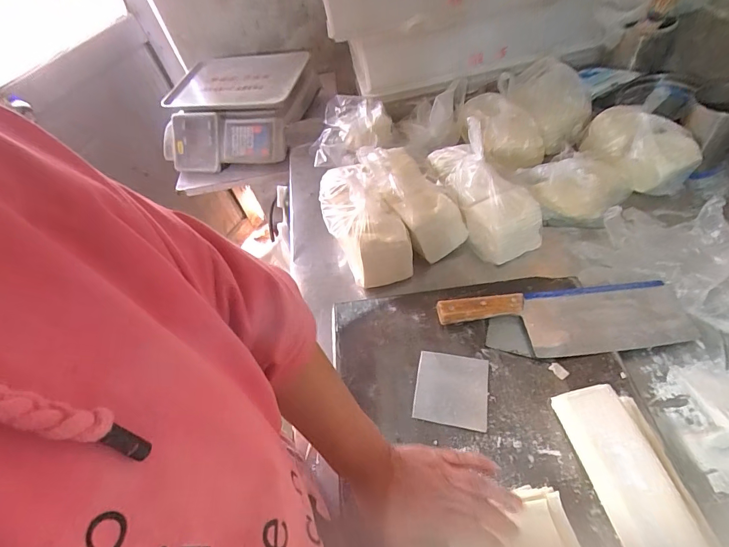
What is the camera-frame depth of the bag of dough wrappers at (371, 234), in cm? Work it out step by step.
Edges: (335, 167), (396, 283)
True span across the line of sight: about 20.5 cm
Apparent span = sqrt((396 - 335)^2 + (283 - 167)^2) = 131 px
Focal length: about 390 px
Distance from the camera = focal length * true span / apparent span = 390 * 20.5 / 131 = 61.0 cm
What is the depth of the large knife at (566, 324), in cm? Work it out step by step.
Edges: (441, 325), (680, 303)
True span across the line of sight: about 31.2 cm
Apparent span = sqrt((680 - 441)^2 + (325 - 303)^2) = 240 px
Distance from the camera = focal length * true span / apparent span = 390 * 31.2 / 240 = 50.7 cm
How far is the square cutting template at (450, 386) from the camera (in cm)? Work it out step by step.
Edges: (415, 386), (488, 396)
True span across the line of sight: about 9.1 cm
Apparent span = sqrt((488 - 415)^2 + (396 - 386)^2) = 74 px
Distance from the camera = focal length * true span / apparent span = 390 * 9.1 / 74 = 48.0 cm
